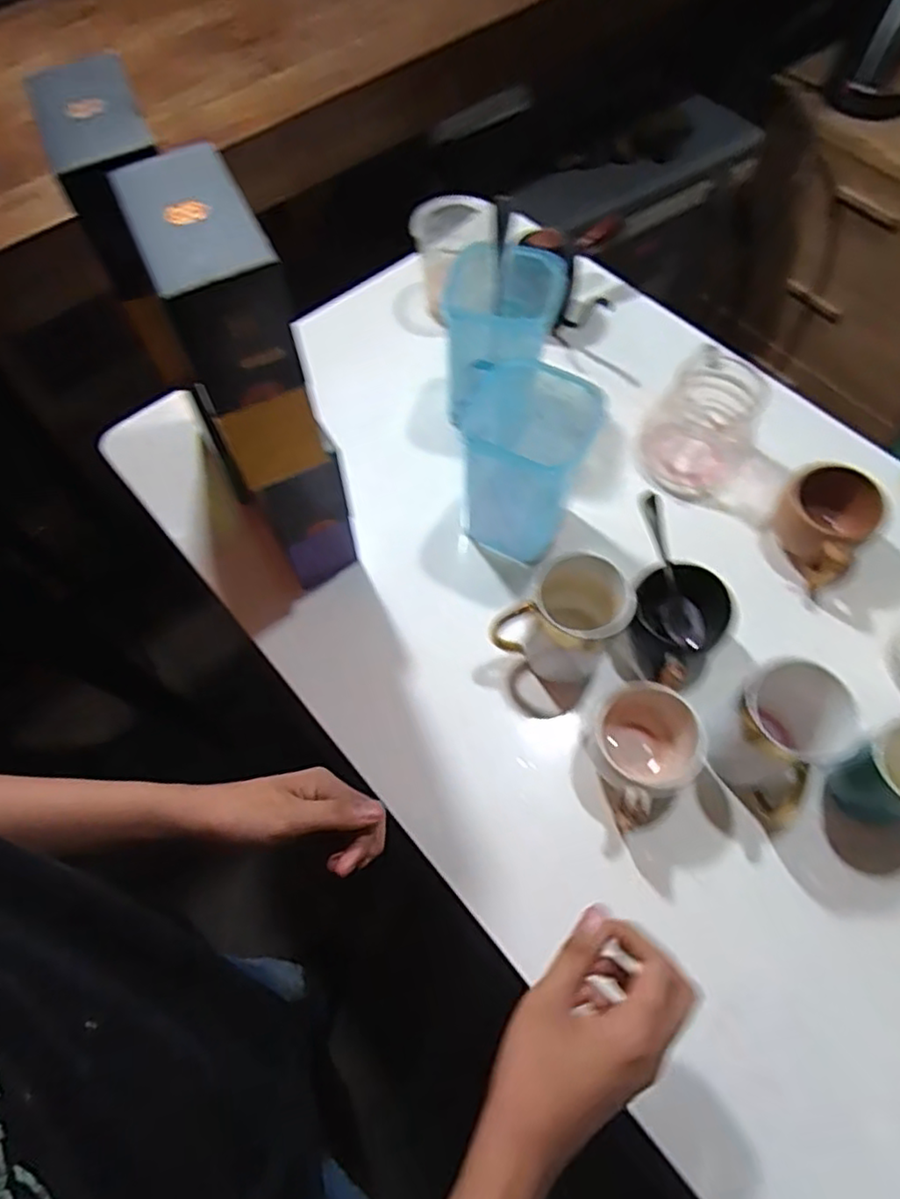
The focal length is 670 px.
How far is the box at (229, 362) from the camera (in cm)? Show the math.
Edge pixels: (161, 152), (350, 565)
True size ≈ 33.6 cm
Size in pixels = √((350 - 161)² + (565 - 152)²) = 454 px
Distance from the camera = focal length · true size / size in pixels = 670 · 33.6 / 454 = 49.6 cm
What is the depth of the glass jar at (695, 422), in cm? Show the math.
Edge pixels: (746, 362), (658, 488)
True size ≈ 14.6 cm
Size in pixels = √((746 - 658)² + (488 - 362)²) = 154 px
Distance from the camera = focal length · true size / size in pixels = 670 · 14.6 / 154 = 63.5 cm
